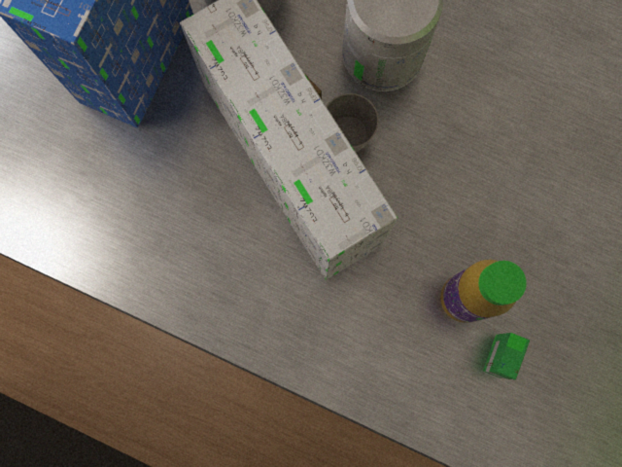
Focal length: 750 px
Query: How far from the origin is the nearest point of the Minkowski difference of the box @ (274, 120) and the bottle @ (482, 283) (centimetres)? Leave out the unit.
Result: 6.3
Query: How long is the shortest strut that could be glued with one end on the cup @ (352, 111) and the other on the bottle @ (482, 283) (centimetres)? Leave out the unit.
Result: 13.1
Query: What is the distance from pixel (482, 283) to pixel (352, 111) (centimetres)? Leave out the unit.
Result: 21.9
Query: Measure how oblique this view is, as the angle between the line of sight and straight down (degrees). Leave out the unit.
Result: 10
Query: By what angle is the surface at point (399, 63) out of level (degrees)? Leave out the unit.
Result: 90
